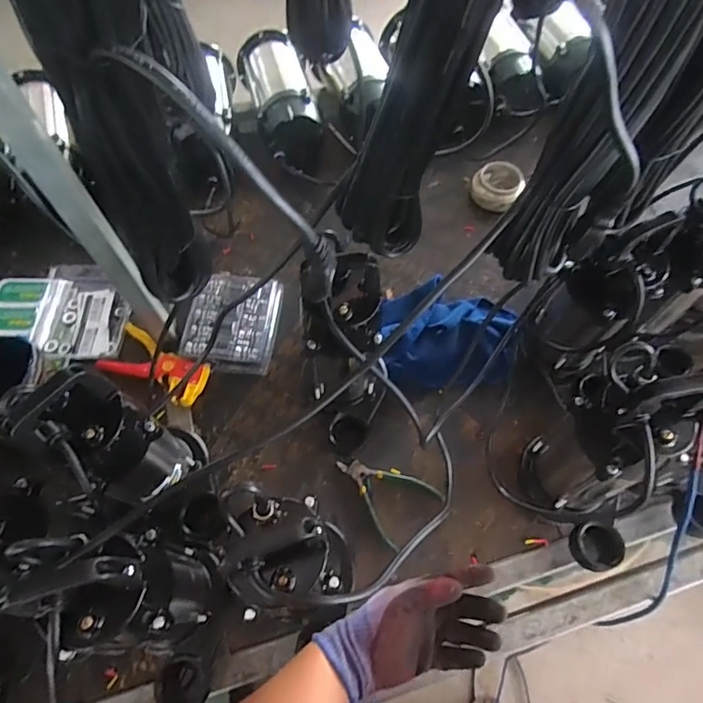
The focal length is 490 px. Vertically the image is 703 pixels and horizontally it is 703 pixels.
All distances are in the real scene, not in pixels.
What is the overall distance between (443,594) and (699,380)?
30.4 cm

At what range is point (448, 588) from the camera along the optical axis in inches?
18.79

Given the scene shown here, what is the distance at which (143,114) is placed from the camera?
25.5 centimetres

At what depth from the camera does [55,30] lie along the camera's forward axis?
0.209 meters

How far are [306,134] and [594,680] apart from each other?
1.453 m

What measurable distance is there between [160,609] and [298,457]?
0.301m

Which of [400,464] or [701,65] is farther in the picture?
[400,464]

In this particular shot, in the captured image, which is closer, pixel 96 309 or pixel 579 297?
pixel 579 297

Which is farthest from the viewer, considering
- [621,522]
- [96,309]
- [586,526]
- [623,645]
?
[623,645]

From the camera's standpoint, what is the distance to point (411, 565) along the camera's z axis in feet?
2.053

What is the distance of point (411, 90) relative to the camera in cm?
30.3

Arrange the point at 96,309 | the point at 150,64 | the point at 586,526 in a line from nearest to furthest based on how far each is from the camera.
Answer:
the point at 150,64 < the point at 586,526 < the point at 96,309

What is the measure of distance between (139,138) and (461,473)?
0.583 meters

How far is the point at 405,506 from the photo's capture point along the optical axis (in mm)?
662

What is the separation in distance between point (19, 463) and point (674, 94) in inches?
33.59

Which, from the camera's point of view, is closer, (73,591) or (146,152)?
(146,152)

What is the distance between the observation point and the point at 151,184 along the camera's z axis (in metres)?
0.293

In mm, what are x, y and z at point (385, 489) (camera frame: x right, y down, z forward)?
(47, 191, 674)

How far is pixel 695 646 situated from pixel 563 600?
40.15 inches

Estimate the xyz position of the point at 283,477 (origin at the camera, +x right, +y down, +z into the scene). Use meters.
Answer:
(-0.096, 0.177, 0.687)

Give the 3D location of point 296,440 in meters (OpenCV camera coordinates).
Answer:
(-0.079, 0.128, 0.702)

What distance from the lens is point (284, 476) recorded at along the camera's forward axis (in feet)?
2.258

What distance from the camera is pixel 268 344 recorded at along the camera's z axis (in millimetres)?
773
